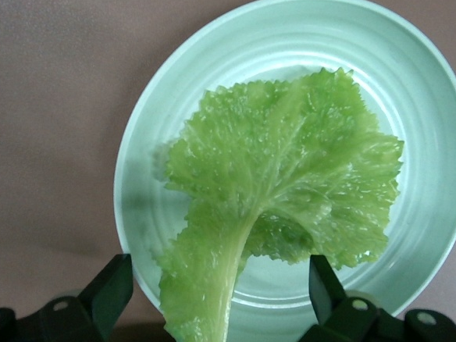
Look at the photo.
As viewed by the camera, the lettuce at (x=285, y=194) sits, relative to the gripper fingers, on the right.
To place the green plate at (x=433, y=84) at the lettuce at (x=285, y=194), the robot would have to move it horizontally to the left in the image.
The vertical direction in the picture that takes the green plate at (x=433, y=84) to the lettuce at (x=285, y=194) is down.
